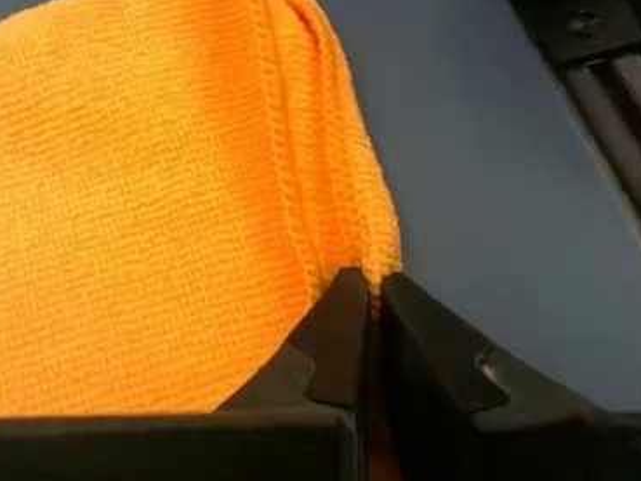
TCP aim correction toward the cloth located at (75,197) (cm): 6.4 to the left, then 1.5 up
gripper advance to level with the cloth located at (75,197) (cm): 1.9
